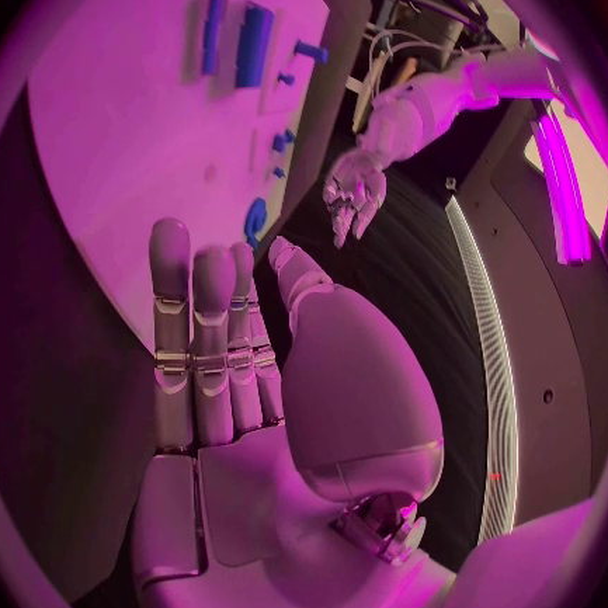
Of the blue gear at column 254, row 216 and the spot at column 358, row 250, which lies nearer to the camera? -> the blue gear at column 254, row 216
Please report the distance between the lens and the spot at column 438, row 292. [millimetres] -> roughly 1272 millimetres
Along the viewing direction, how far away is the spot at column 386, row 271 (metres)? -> roughly 1.076 metres
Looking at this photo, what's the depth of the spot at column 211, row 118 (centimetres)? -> roughly 12.9 centimetres
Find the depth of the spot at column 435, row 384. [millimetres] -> roughly 890 millimetres
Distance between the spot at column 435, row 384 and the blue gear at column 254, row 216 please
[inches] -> roughly 44.3 inches
